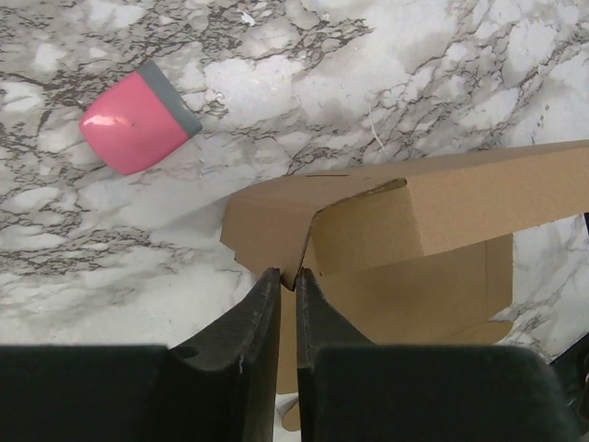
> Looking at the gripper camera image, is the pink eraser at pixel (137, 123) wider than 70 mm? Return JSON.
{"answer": false}
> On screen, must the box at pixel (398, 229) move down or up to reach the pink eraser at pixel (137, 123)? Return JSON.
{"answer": "up"}
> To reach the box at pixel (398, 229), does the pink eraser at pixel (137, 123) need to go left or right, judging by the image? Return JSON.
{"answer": "right"}
